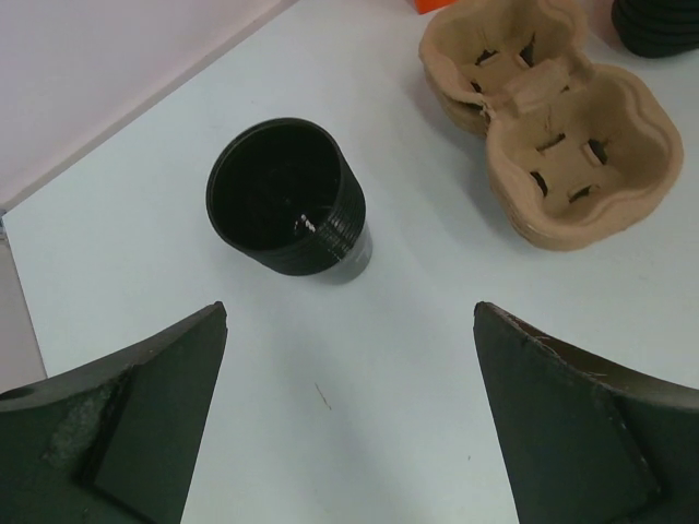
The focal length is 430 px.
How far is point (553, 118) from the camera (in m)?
0.301
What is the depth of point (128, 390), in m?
0.086
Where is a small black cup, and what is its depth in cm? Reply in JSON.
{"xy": [285, 197], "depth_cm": 31.7}
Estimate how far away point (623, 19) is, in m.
0.347
